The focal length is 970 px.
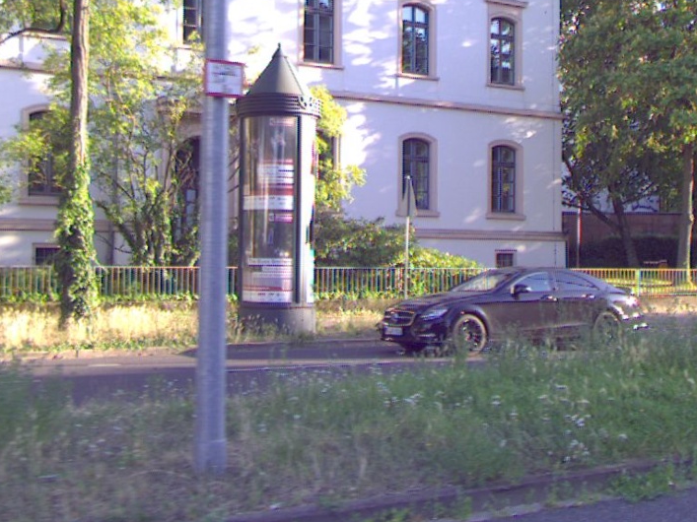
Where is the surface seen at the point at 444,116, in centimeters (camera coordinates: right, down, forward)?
(310, -450, 3136)

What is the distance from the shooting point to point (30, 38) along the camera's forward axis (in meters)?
25.1

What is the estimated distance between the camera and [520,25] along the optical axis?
108 ft

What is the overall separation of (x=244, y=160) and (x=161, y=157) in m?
8.48

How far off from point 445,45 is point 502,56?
14.6 feet

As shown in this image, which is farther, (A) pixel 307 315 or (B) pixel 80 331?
(A) pixel 307 315

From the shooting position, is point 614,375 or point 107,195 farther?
point 107,195

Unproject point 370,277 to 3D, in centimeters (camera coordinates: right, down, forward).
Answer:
(53, 38, 2446)

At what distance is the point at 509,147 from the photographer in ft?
108

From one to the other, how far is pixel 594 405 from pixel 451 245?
24852mm

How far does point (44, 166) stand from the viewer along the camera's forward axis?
1009 inches

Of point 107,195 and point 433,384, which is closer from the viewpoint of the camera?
point 433,384

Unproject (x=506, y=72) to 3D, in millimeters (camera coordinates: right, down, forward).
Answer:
(5342, -6191, 32821)

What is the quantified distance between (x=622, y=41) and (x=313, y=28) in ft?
29.9

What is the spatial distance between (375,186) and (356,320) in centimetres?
1157

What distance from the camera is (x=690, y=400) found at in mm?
7270

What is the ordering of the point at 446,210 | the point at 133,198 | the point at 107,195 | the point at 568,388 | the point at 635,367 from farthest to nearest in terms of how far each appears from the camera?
the point at 446,210 > the point at 107,195 > the point at 133,198 > the point at 635,367 > the point at 568,388

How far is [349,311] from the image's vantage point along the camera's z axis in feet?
65.6

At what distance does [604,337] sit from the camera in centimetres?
978

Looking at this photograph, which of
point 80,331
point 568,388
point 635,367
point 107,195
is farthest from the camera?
point 107,195

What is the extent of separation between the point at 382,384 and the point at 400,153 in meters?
23.7

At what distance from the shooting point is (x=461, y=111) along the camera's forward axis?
31.8 metres

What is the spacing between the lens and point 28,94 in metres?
25.1
